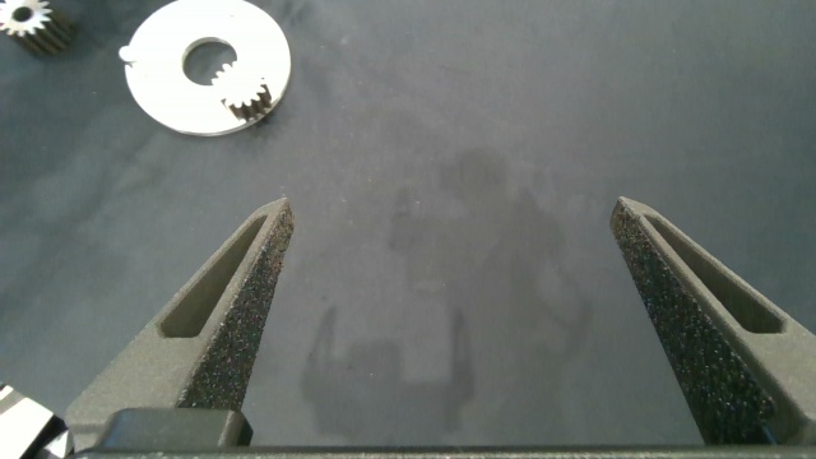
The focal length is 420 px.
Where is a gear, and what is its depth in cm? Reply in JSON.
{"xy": [242, 88], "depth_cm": 33.9}
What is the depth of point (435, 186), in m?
0.364
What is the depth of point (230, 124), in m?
0.355
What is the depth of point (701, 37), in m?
0.430
